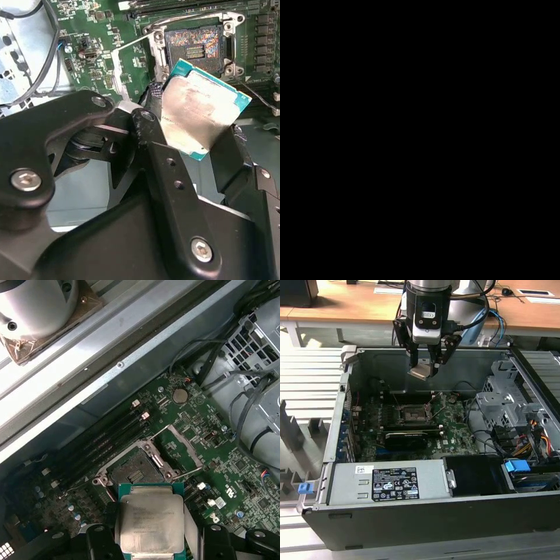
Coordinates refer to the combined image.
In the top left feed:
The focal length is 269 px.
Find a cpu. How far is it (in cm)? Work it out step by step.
Pixel: (199, 113)
Opposite edges: (162, 94), (224, 128)
Size in the image = √((224 − 162)² + (128 − 94)²) = 71 px
Actual size ≈ 3.9 cm
Depth = focal length × actual size ÷ size in the image = 269 × 3.9 ÷ 71 = 14.8 cm
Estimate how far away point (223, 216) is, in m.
0.086
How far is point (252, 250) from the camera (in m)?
0.078
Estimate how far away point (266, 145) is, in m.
0.294
